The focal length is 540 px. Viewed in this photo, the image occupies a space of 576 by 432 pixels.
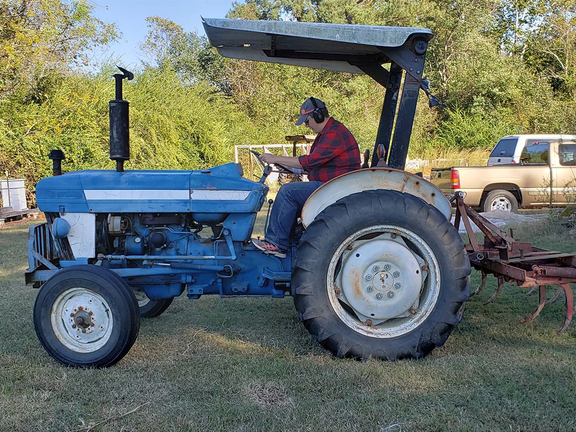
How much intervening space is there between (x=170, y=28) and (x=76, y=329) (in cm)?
2683

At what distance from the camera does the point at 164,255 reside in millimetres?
3923

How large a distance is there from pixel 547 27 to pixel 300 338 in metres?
29.9

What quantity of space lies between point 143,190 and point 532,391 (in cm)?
272

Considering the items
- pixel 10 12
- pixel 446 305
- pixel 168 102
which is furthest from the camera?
pixel 168 102

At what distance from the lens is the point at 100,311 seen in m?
3.50

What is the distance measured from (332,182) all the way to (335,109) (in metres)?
21.8

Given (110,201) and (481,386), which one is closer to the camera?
(481,386)

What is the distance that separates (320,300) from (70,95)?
526 inches

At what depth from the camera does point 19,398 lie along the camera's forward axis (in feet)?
9.82

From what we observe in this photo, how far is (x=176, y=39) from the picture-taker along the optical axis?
27711 mm

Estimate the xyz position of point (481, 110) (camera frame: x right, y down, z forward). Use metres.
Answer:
(9.00, -4.93, 25.57)

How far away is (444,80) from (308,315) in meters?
26.7

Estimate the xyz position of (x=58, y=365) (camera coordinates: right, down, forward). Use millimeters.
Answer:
(-1494, 975, 3483)

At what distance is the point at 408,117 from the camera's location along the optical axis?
367 centimetres

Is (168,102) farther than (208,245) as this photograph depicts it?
Yes

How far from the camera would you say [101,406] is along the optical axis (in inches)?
115

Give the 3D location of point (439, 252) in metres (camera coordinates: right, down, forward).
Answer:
(0.95, 0.23, 3.46)

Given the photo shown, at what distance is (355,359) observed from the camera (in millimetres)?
3460

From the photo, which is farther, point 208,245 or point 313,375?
point 208,245

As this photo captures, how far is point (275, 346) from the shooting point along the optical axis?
3.82 metres

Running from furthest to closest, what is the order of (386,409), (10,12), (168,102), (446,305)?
(168,102), (10,12), (446,305), (386,409)

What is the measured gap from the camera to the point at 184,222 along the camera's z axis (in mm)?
3957
